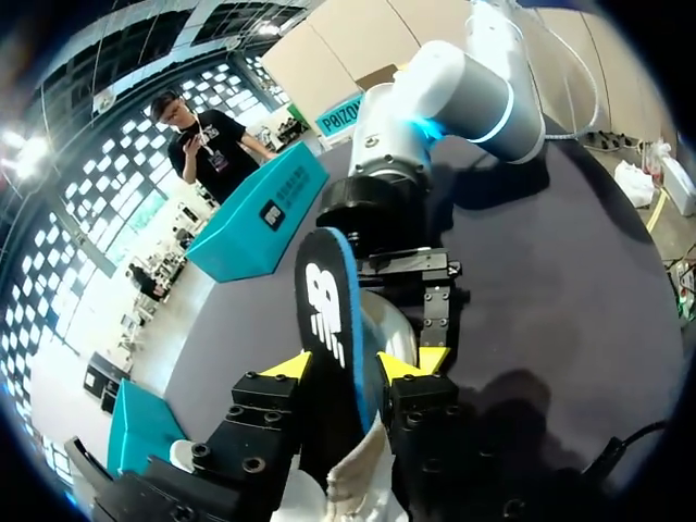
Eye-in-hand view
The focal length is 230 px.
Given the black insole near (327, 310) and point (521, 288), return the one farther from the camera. point (521, 288)
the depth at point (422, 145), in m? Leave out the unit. 0.219
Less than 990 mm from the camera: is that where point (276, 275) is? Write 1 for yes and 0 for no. 1
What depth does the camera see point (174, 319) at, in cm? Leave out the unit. 355.5
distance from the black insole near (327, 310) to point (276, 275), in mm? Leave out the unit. 356
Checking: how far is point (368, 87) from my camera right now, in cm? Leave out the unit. 104.2
